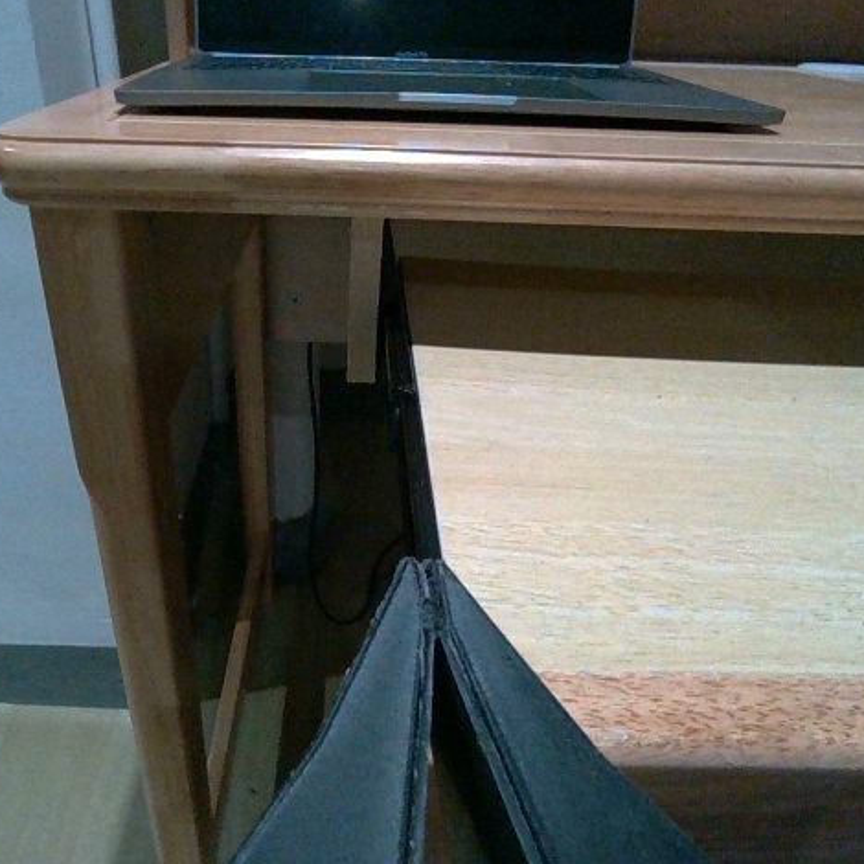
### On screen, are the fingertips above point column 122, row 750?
Yes

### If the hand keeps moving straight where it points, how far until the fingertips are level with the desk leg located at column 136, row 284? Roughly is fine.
Roughly 23 centimeters

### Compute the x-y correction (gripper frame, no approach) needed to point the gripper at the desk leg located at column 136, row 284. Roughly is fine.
Left 10 centimeters, down 3 centimeters

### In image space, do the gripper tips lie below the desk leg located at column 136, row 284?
Yes

